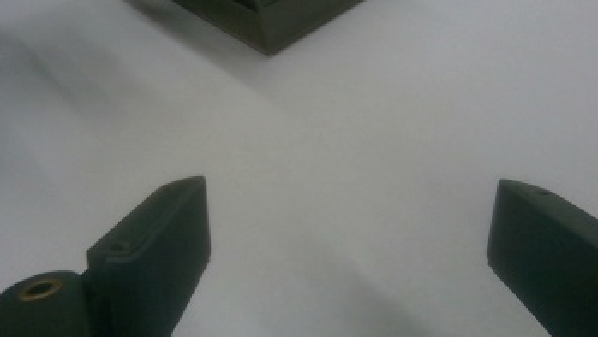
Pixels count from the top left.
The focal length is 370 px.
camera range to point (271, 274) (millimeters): 161
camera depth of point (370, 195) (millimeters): 178
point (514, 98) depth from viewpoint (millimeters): 204
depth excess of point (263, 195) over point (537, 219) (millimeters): 110
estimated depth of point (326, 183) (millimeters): 186
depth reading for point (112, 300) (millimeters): 64
